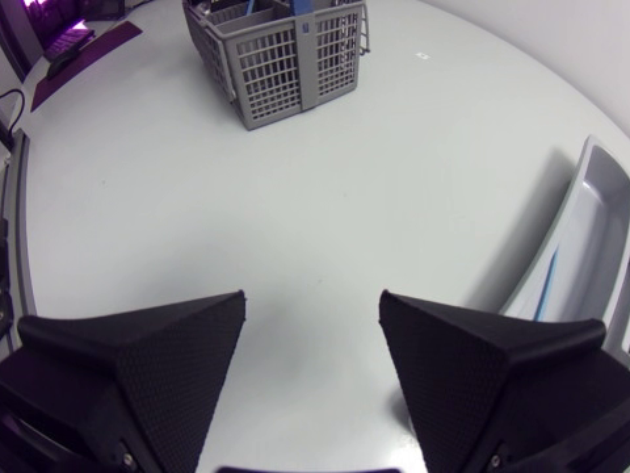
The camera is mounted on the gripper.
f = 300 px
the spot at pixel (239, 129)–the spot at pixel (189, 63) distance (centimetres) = 21.8
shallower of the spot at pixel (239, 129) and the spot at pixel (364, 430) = spot at pixel (364, 430)
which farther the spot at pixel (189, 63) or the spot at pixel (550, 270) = spot at pixel (189, 63)
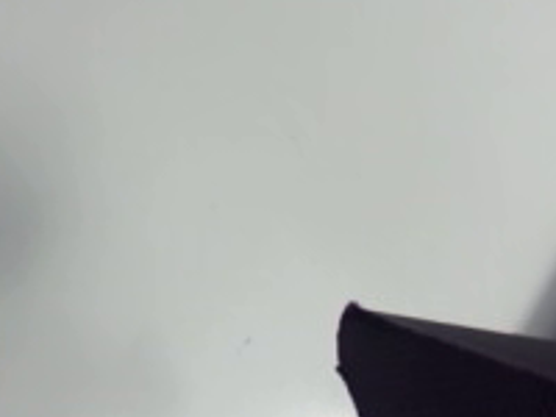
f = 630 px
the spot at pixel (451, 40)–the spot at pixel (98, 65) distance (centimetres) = 16.9
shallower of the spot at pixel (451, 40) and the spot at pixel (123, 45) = spot at pixel (123, 45)
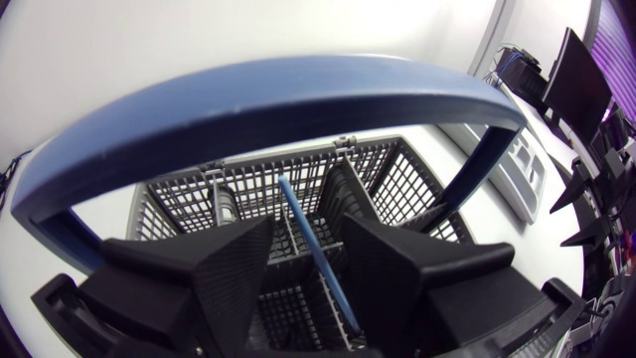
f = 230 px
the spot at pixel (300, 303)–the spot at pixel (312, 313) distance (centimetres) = 2.4
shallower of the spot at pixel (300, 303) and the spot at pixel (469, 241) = spot at pixel (469, 241)
